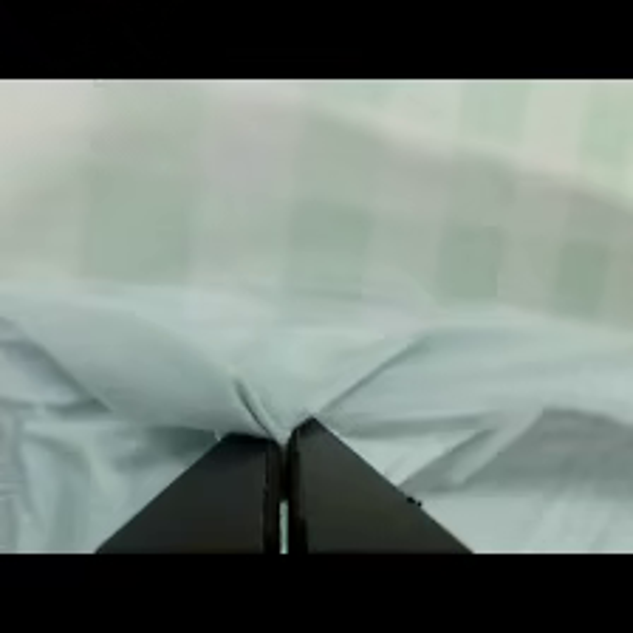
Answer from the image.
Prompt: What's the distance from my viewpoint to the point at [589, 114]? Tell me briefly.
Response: The z-distance from the camera to the point at [589, 114] is 340 millimetres.

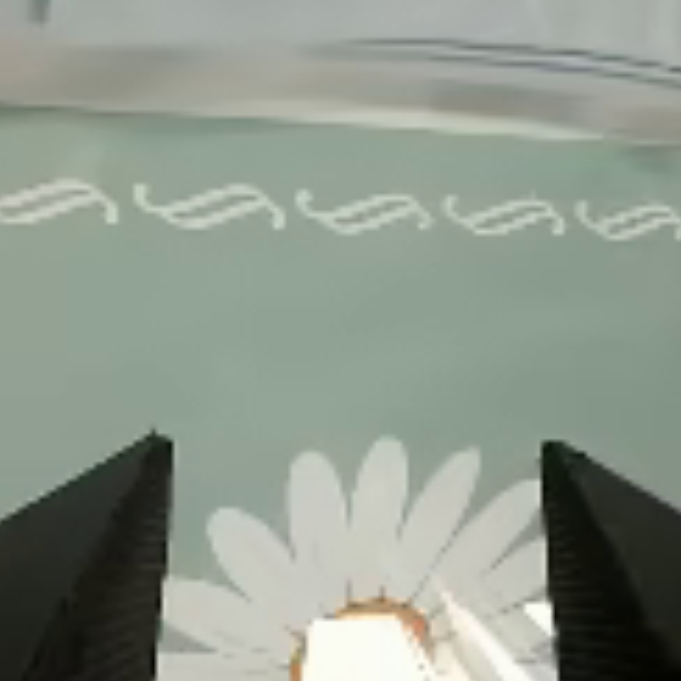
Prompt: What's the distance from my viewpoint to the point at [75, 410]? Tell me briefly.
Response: The z-distance from the camera to the point at [75, 410] is 280 millimetres.

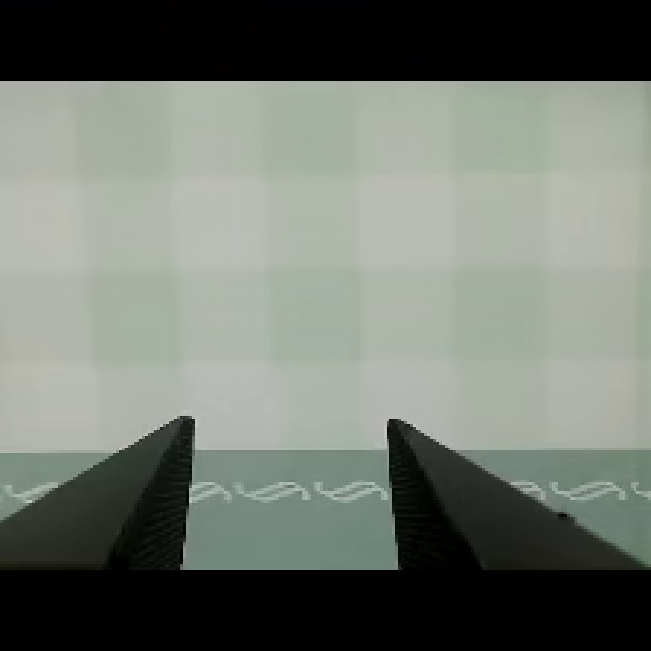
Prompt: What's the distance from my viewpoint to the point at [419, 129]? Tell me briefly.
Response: The z-distance from the camera to the point at [419, 129] is 292 millimetres.

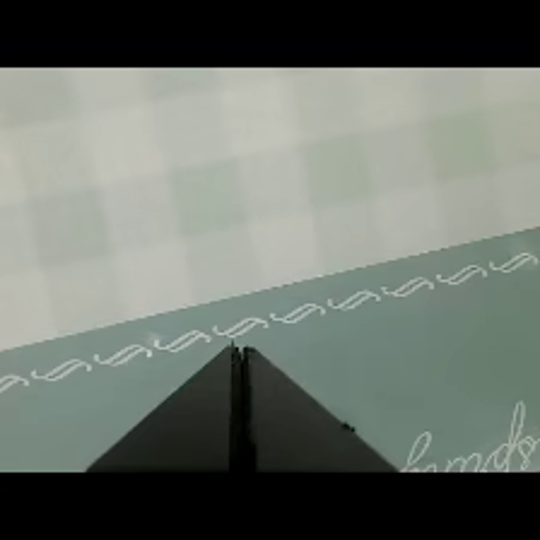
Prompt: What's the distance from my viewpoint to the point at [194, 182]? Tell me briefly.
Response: The z-distance from the camera to the point at [194, 182] is 330 millimetres.

